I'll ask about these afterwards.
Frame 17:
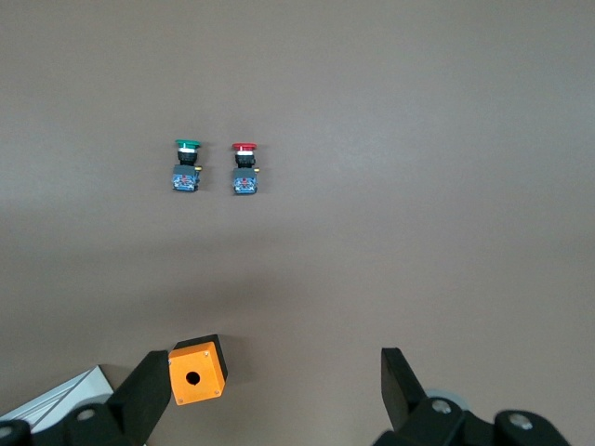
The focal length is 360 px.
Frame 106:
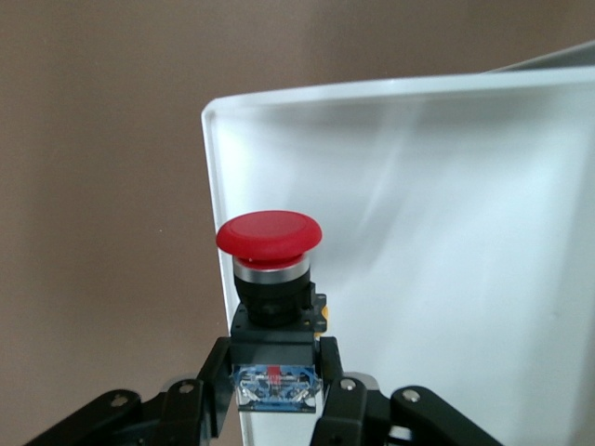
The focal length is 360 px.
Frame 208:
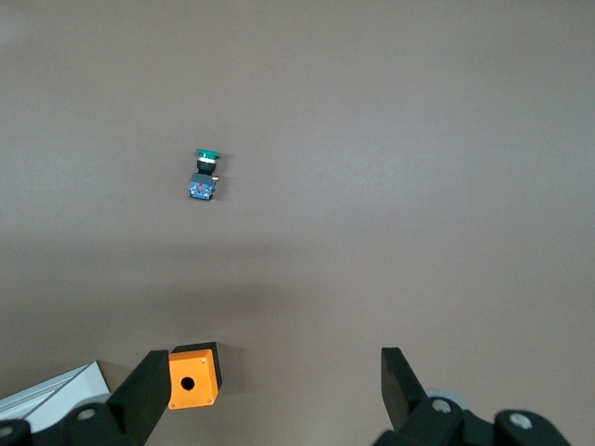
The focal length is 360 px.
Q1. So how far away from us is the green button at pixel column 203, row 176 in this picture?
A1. 569 millimetres

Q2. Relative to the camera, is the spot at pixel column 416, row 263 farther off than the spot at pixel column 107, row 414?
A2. yes

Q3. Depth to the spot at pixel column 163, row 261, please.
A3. 610 millimetres

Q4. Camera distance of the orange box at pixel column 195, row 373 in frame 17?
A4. 561 millimetres

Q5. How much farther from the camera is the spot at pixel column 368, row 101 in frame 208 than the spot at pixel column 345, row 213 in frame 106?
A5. 348 millimetres

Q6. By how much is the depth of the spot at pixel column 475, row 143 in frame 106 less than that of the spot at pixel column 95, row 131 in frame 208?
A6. 390 millimetres

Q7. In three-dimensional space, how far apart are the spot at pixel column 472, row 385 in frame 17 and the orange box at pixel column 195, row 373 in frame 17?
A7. 478 millimetres

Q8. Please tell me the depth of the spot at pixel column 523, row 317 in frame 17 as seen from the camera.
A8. 620 millimetres

